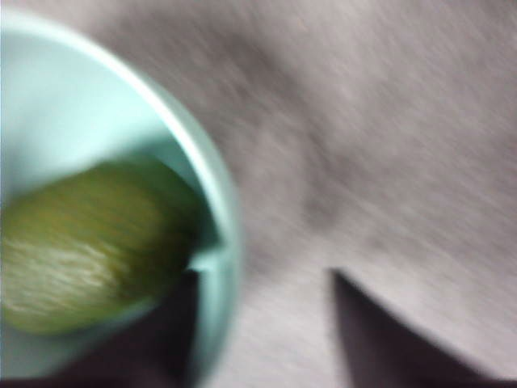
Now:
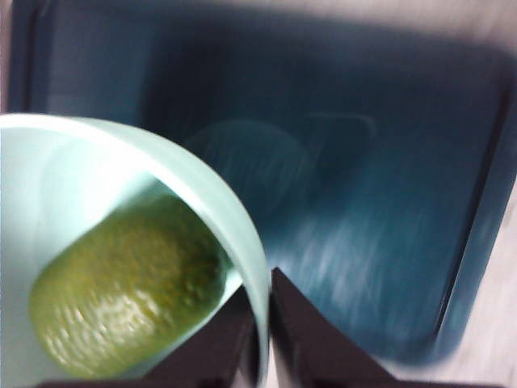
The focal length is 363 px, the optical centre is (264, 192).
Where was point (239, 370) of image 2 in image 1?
on the gripper
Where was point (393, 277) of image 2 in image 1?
out of view
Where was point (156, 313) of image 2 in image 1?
moved
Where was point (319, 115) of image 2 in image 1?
out of view
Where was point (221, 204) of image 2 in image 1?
moved
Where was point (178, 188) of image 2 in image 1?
moved
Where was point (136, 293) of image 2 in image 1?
moved
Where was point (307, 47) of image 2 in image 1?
out of view
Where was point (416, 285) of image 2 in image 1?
out of view
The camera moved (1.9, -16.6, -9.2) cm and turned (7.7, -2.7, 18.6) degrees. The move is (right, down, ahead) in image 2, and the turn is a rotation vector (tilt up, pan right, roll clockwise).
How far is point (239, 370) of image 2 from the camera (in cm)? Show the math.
Match in image 1: it moves with the camera, so can't triangulate
Depth by eye ≈ 7.8 cm
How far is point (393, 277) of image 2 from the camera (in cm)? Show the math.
Match in image 1: out of view, so can't triangulate
Depth by eye ≈ 18.7 cm
